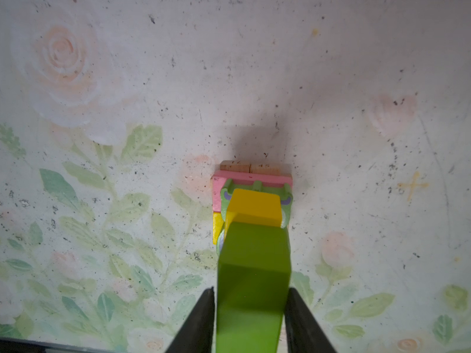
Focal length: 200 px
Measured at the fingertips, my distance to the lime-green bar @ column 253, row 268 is 2.7 centimetres.
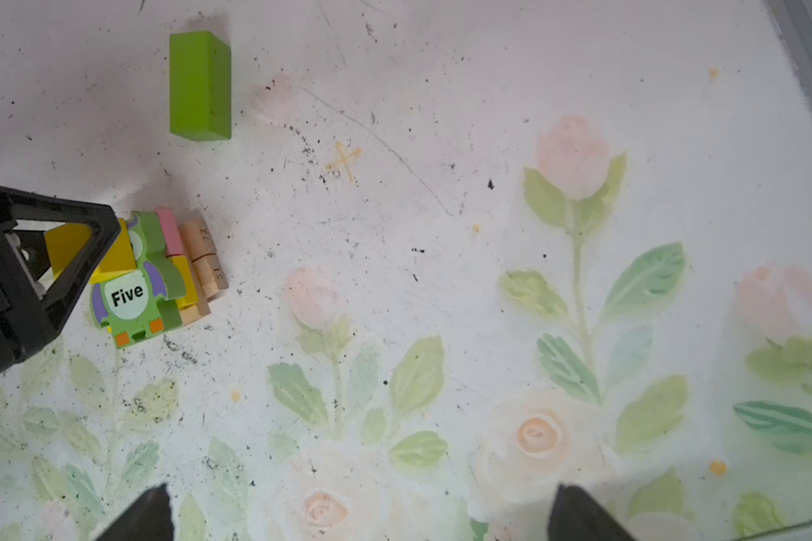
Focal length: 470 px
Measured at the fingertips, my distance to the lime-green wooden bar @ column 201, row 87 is 27.4 centimetres.
